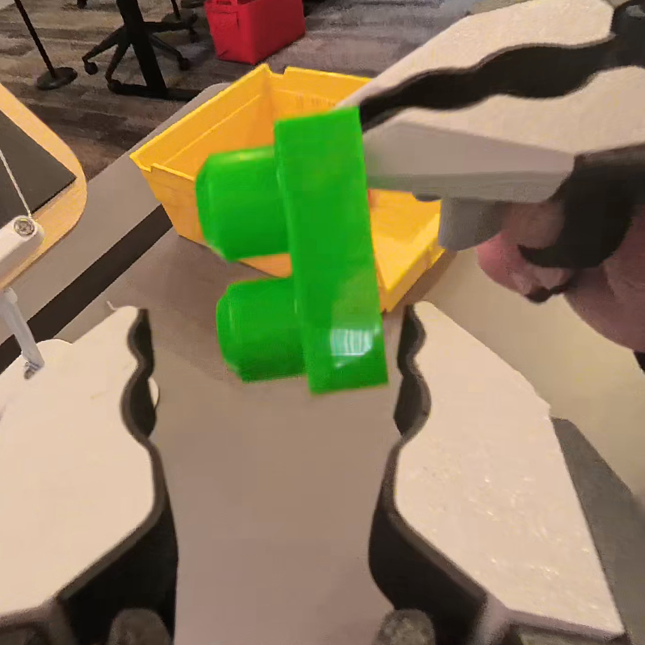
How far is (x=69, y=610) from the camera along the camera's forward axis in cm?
5.7

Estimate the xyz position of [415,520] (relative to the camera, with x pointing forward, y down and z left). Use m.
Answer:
(0.071, 0.028, -0.012)

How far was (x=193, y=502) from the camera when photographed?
35.6cm

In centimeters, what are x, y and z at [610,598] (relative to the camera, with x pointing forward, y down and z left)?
(6.4, 3.4, -3.4)

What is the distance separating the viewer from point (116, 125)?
95.13 inches

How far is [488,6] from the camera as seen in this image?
6.29 inches

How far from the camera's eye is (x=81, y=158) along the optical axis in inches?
88.16

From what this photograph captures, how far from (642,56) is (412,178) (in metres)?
0.09

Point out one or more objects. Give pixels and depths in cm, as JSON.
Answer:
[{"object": "toy block", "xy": [326, 254], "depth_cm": 11.9}, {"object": "yellow bin", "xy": [240, 135], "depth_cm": 60.4}, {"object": "grey table", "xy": [260, 499], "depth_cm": 35.4}]

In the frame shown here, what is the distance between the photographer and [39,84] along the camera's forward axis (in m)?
2.86

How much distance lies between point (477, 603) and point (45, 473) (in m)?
0.06

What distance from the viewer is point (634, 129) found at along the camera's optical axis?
0.453ft

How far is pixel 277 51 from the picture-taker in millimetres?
2731
